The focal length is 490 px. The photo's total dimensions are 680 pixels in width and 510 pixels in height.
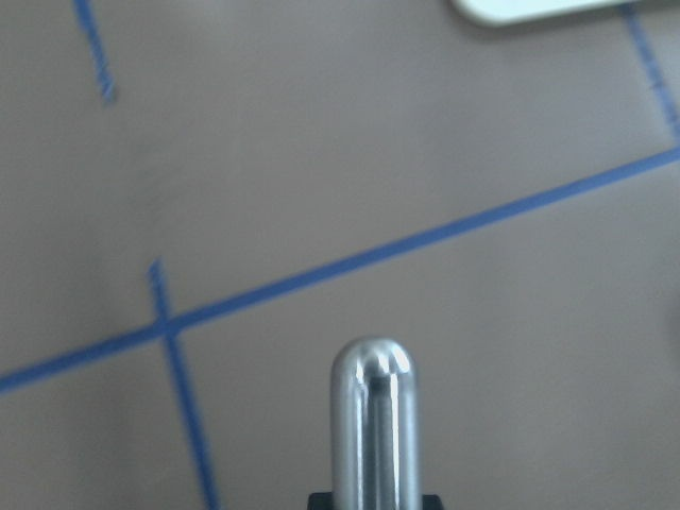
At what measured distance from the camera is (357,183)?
32.7 cm

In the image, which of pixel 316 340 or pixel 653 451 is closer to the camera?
pixel 316 340

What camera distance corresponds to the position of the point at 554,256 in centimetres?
34.0

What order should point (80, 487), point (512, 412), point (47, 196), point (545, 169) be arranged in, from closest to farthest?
1. point (80, 487)
2. point (47, 196)
3. point (512, 412)
4. point (545, 169)

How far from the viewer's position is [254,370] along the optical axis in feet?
0.983

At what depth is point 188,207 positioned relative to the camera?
1.012 ft

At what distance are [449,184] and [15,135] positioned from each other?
0.906 ft

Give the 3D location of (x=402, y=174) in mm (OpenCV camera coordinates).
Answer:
(41, -56, 333)

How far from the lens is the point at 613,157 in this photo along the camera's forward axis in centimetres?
35.8

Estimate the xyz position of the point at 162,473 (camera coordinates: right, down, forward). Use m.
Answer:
(-0.103, 0.124, 0.284)

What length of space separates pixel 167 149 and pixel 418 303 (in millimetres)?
188

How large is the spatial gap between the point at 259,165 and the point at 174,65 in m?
0.085

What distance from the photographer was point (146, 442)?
0.285m

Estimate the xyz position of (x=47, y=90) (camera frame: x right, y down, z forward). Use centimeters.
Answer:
(-18.2, -10.4, 30.6)

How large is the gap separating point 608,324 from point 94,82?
0.374m

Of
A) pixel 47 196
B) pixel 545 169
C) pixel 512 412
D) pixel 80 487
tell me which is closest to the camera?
pixel 80 487

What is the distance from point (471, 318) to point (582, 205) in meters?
0.117

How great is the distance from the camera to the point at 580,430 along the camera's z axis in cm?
32.5

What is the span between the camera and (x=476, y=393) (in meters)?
0.319

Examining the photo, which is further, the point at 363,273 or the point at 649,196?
the point at 649,196

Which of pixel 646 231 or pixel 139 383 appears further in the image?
pixel 646 231

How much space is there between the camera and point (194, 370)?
0.294 meters

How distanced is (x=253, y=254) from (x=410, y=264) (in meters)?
0.102
